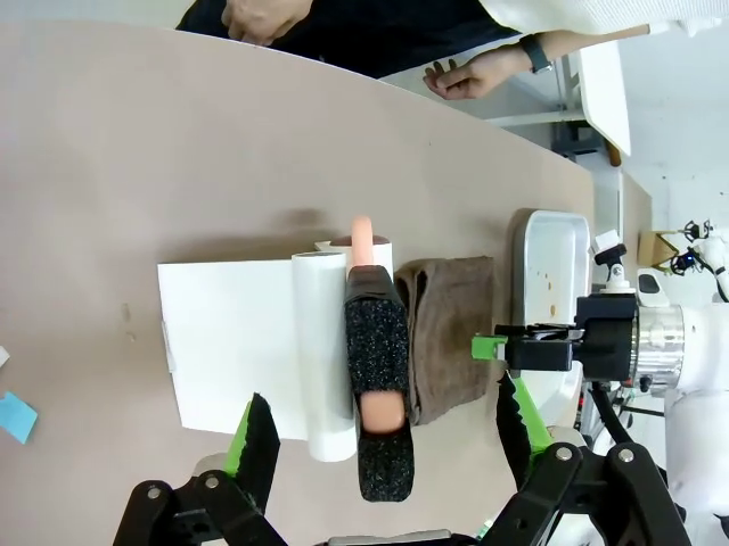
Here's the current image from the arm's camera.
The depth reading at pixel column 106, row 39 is 0.16 m.
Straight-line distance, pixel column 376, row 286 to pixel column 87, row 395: 0.17 m.
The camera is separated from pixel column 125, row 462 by 0.20 m.
